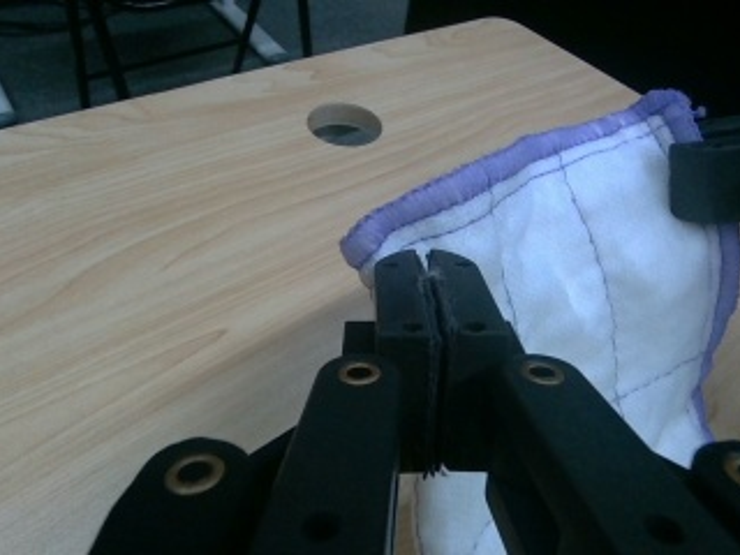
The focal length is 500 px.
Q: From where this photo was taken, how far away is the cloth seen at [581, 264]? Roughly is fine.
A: 0.13 m.
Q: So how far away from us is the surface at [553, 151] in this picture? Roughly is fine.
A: 0.14 m.
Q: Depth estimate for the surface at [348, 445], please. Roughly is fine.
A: 0.06 m.
